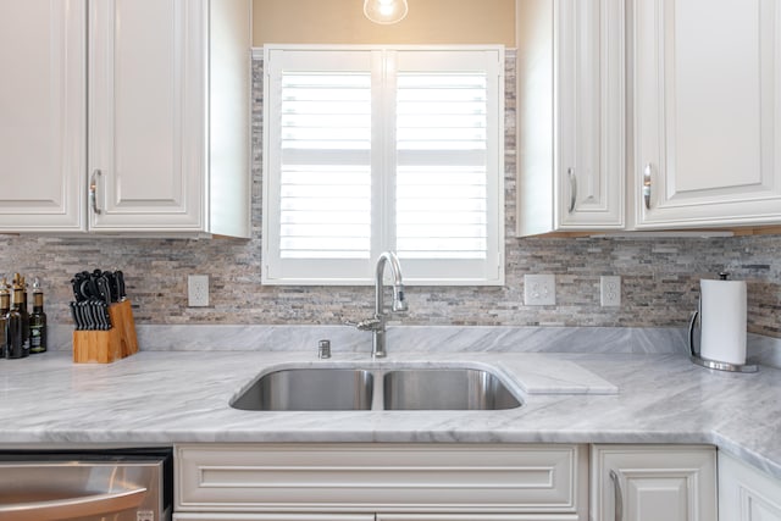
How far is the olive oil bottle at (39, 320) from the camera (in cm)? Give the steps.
Edge pixels: (38, 279), (37, 353)
Real size ≈ 27.4 cm
Size in pixels = √((38 − 37)² + (353 − 279)²) = 74 px
Focal length ≈ 440 px
Distance = focal length × real size / size in pixels = 440 × 27.4 / 74 = 162.9 cm
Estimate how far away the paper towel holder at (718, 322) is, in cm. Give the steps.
Edge pixels: (724, 271), (736, 372)
Real size ≈ 33.5 cm
Size in pixels = √((736 − 724)² + (372 − 271)²) = 102 px
Distance = focal length × real size / size in pixels = 440 × 33.5 / 102 = 144.5 cm
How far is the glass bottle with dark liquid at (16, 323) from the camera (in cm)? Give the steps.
Edge pixels: (19, 278), (17, 358)
Real size ≈ 28.4 cm
Size in pixels = √((19 − 17)² + (358 − 278)²) = 80 px
Distance = focal length × real size / size in pixels = 440 × 28.4 / 80 = 156.2 cm
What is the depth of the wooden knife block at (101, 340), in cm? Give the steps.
Edge pixels: (72, 337), (137, 337)
Real size ≈ 22.2 cm
Size in pixels = 137 − 72 = 65 px
Distance = focal length × real size / size in pixels = 440 × 22.2 / 65 = 150.3 cm
